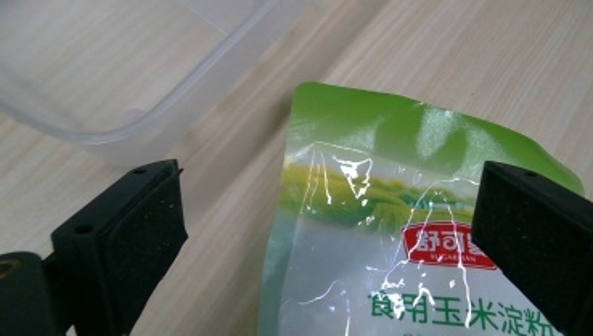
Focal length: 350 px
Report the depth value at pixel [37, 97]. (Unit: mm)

156 millimetres

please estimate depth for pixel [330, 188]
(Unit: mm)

145 millimetres

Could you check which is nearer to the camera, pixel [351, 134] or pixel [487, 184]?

pixel [487, 184]

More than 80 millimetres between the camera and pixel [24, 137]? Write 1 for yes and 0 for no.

1

